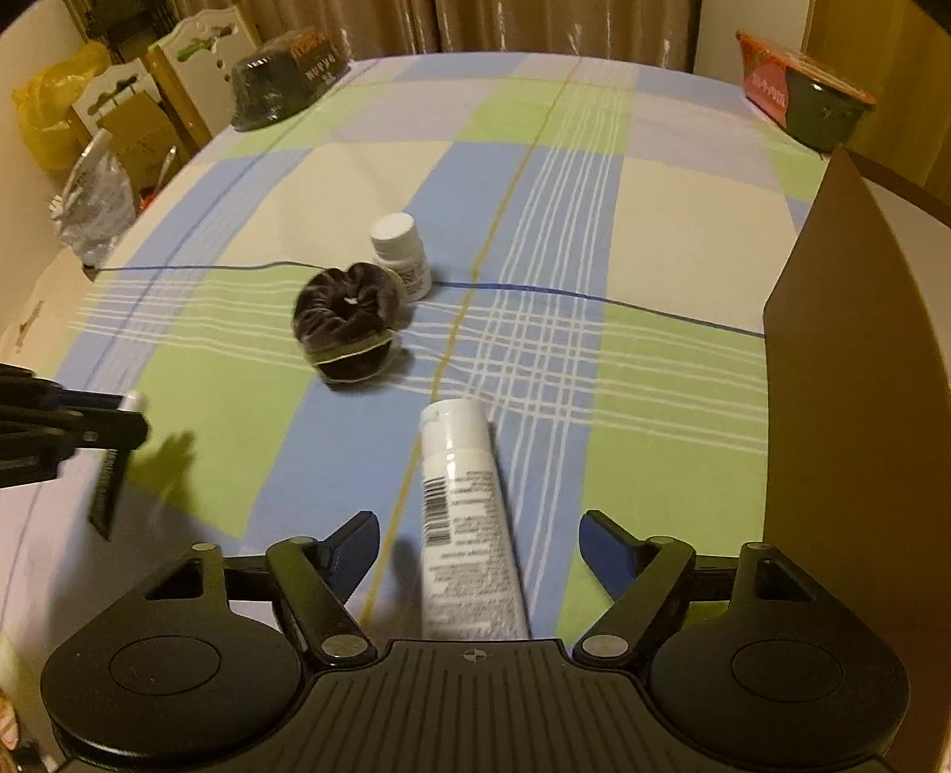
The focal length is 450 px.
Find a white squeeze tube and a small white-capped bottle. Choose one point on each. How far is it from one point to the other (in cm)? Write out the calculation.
White squeeze tube: pixel (464, 506), depth ≈ 16.0 cm
Small white-capped bottle: pixel (401, 253), depth ≈ 22.1 cm
Gap in the image plane ≈ 12.2 cm
Depth gap = 22.1 - 16.0 = 6.1 cm
Total distance = √(gap in the image plane² + depth gap²) = √(12.2² + 6.1²) = 13.6 cm
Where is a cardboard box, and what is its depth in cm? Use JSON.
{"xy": [856, 416], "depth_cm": 10.4}
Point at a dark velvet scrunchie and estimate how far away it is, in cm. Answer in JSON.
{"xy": [348, 324], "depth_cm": 20.0}
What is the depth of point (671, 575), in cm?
7.8
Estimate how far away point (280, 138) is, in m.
0.397
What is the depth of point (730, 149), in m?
0.309
